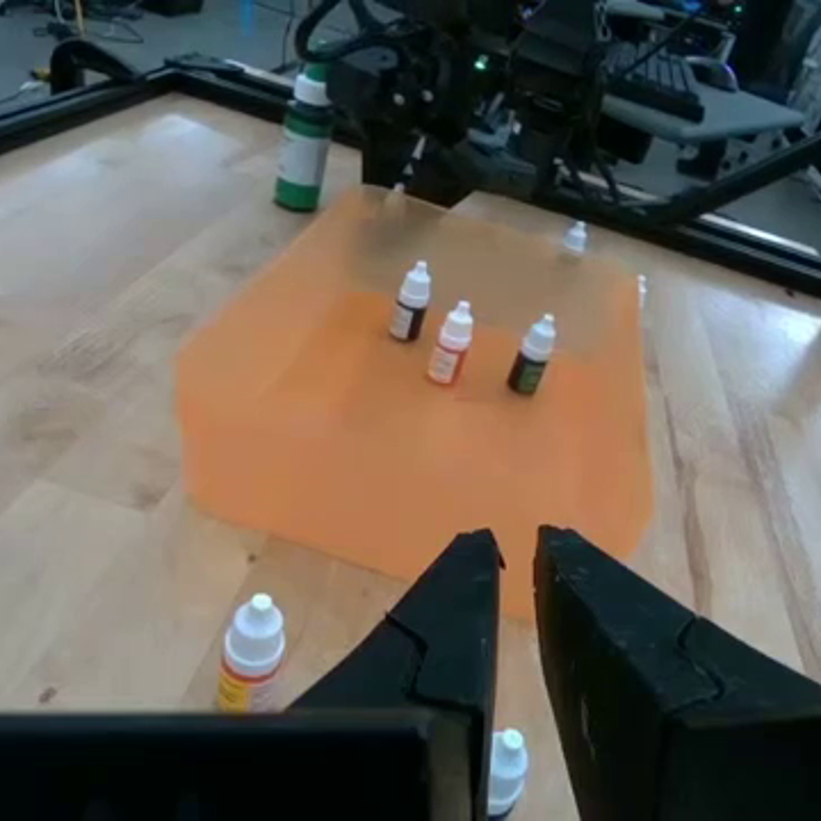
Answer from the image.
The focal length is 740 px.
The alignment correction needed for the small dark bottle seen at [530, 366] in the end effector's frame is 3.9 centimetres right and 6.1 centimetres down.
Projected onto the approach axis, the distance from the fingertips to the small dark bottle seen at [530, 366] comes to 31.3 centimetres.
